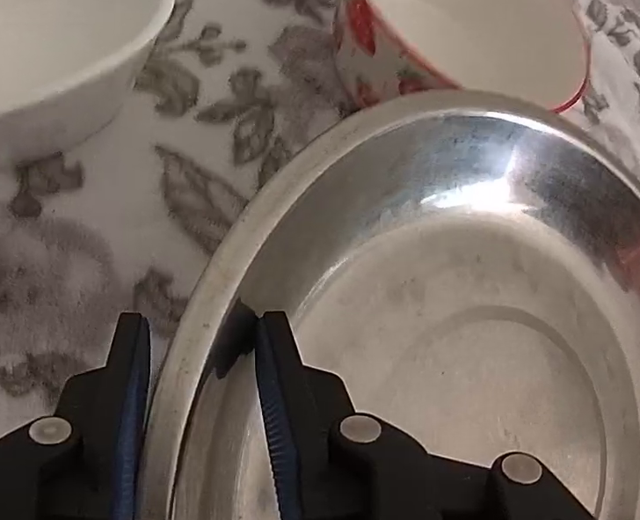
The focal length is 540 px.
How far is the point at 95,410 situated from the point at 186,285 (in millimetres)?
101

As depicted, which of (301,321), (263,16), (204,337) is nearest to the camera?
(204,337)

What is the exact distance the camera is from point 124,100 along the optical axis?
0.194 metres

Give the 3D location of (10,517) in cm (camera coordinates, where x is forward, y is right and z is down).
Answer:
(5.7, -3.8, 3.6)

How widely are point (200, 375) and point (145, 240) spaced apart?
94 mm

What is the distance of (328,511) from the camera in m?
0.074

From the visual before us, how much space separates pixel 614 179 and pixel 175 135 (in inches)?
6.73

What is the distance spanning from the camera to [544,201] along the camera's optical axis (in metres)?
0.187

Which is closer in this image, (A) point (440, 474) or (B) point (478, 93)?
(A) point (440, 474)

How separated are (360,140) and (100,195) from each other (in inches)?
3.94

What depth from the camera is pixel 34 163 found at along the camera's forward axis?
176 mm

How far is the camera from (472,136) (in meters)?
0.163

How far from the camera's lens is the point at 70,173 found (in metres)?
0.180

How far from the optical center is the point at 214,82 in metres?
0.209

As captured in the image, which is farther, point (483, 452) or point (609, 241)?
point (609, 241)

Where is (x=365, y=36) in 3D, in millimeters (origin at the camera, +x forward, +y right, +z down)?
(179, 18, -77)

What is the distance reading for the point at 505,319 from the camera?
0.581 feet

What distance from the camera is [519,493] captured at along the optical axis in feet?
0.244

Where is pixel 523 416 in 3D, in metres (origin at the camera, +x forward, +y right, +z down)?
(0.170, 0.071, 0.053)

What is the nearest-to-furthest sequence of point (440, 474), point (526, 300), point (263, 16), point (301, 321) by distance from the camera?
point (440, 474), point (301, 321), point (526, 300), point (263, 16)

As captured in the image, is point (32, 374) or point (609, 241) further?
point (609, 241)

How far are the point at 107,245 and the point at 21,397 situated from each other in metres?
0.061

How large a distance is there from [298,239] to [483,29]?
174 mm
